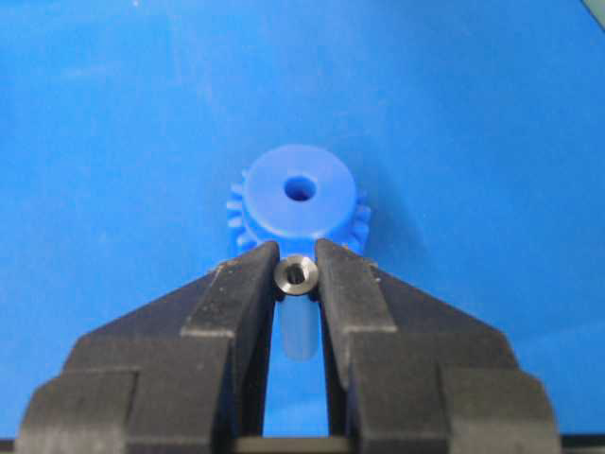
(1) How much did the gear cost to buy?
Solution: I can't tell the gear's price from a photo.
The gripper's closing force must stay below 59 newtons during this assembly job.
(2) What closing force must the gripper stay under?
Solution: 59 newtons
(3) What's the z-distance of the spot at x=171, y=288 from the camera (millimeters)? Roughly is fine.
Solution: The estimated depth of the spot at x=171, y=288 from the camera is 279 mm.
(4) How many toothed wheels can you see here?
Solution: There is one toothed wheel.
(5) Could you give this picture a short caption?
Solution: A dark gripper holds a small peg in front of a blue gear on a blue surface.
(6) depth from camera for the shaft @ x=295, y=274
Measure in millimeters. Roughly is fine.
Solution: Along the camera's viewing axis, the shaft @ x=295, y=274 is 150 mm out.
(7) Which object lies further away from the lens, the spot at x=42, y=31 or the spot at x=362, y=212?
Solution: Of the spot at x=42, y=31 and the spot at x=362, y=212, the one with the larger depth is the spot at x=42, y=31.
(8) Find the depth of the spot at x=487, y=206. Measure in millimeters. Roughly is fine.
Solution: The scene depth at the spot at x=487, y=206 is 310 mm.
